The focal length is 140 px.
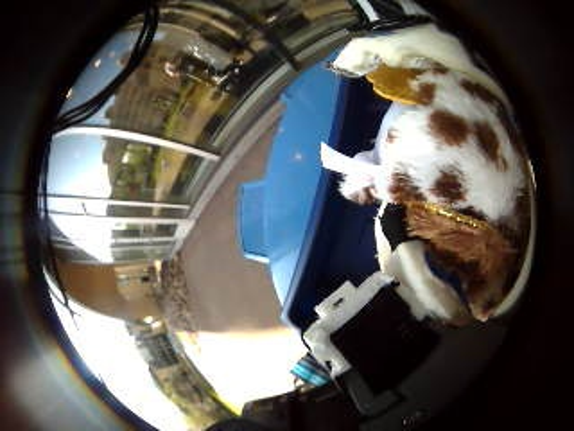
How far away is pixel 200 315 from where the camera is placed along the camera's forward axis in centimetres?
247.9

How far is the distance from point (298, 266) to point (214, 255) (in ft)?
7.12

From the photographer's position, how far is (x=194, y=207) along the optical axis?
76.36 inches

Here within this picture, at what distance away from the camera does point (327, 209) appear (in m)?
0.16

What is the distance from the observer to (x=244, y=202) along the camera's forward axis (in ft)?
2.76

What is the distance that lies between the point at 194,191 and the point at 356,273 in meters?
2.25

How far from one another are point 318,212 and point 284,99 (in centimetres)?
94.3

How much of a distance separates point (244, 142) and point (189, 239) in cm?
250.1

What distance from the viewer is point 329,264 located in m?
0.22

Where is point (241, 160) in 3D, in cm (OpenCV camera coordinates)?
(-56.5, -64.8, 160.3)

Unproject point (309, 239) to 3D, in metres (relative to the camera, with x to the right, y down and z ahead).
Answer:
(0.026, 0.031, 0.152)

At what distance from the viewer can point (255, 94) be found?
1.08 metres

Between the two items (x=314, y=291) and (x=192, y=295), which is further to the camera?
(x=192, y=295)

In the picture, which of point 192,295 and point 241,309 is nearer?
point 241,309

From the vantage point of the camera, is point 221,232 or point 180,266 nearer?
point 221,232

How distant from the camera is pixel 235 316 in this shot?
1.61 metres

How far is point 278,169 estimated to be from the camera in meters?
0.31

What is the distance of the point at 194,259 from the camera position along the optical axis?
7.925 feet

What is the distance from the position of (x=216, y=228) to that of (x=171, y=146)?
125.4 centimetres

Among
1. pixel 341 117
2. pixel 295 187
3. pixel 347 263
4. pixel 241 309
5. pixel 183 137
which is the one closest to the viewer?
pixel 341 117

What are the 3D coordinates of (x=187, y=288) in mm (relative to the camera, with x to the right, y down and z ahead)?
(-2676, 2054, 2864)

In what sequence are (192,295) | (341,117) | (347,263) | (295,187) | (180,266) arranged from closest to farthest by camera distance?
(341,117), (347,263), (295,187), (192,295), (180,266)

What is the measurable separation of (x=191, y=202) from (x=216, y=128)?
1233mm
